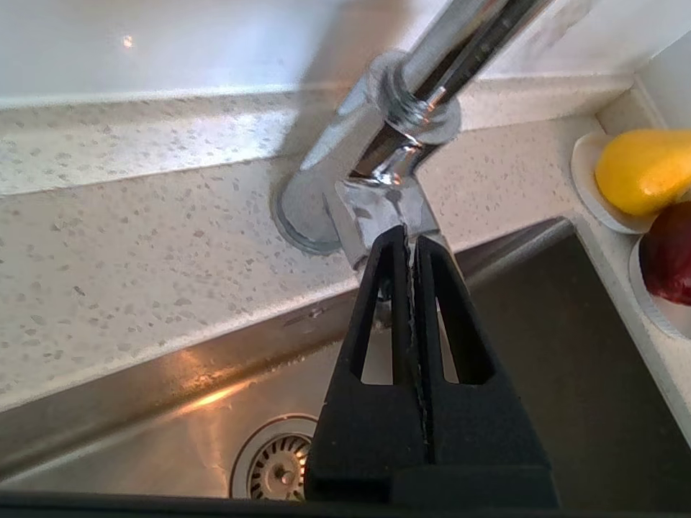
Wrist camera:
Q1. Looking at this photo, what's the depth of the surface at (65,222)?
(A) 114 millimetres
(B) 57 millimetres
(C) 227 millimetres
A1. C

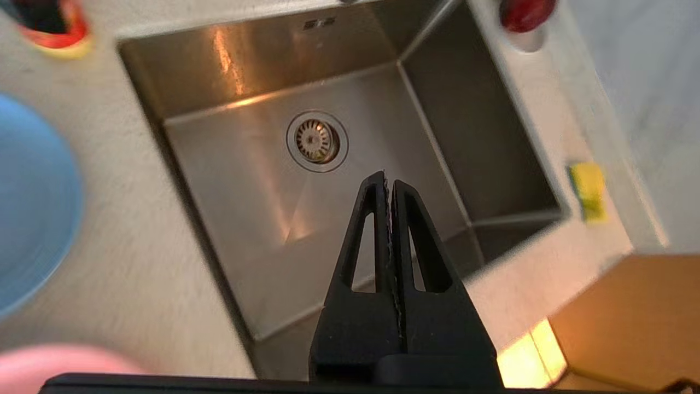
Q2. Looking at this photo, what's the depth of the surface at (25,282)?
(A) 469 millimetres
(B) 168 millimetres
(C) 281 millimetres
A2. C

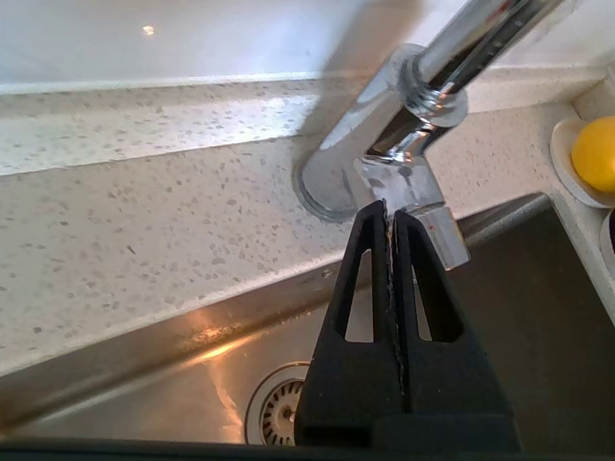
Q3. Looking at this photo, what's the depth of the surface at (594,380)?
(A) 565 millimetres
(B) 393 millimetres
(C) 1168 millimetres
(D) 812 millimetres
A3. B

